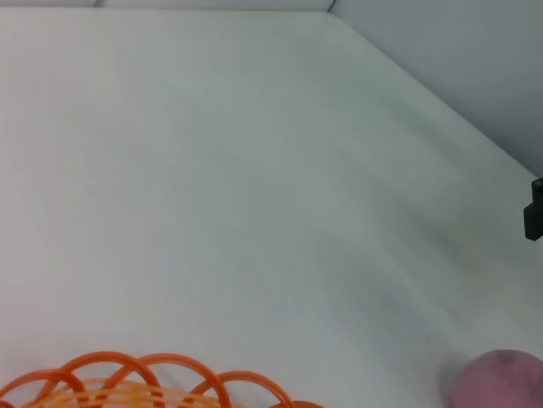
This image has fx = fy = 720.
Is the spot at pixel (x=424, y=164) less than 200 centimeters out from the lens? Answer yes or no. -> yes
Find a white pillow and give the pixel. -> not visible
